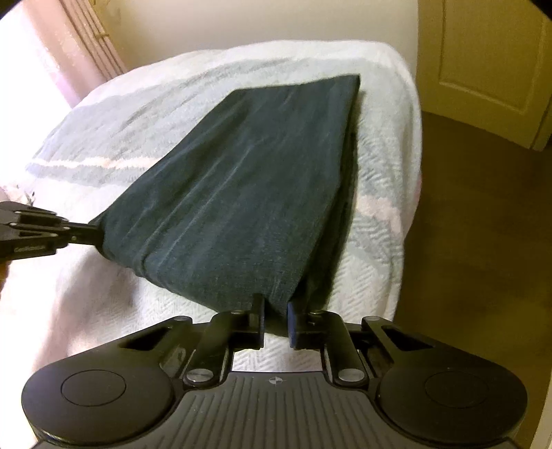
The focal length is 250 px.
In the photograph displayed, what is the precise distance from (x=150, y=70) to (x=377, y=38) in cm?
109.6

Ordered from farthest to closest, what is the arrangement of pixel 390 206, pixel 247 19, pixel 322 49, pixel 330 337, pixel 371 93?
pixel 247 19
pixel 322 49
pixel 371 93
pixel 390 206
pixel 330 337

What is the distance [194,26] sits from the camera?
1.17 meters

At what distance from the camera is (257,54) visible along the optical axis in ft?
1.71

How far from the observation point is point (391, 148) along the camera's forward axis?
0.28m

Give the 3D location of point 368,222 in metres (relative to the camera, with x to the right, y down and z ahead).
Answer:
(0.099, -0.009, 0.238)

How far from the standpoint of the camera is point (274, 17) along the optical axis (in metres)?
1.04

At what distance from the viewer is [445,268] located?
2.519 feet

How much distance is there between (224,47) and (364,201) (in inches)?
61.91

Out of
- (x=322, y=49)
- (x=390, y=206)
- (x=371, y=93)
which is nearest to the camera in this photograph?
(x=390, y=206)

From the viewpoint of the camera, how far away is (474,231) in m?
0.79

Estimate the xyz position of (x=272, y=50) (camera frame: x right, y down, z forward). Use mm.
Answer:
(13, -444, 516)

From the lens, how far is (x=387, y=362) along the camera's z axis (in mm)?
60

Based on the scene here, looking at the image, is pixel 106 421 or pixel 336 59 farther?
pixel 336 59

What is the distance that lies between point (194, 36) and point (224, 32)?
214 millimetres

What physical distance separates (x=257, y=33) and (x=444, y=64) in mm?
1036

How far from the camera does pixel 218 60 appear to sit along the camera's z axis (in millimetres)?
576

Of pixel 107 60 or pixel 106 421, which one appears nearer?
pixel 106 421

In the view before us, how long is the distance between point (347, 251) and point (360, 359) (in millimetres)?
170

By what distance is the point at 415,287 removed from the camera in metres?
0.77

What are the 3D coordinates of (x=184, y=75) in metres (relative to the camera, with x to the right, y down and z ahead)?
(-0.229, -0.433, 0.590)

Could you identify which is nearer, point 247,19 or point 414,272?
point 414,272

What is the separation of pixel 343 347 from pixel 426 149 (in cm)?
128.6
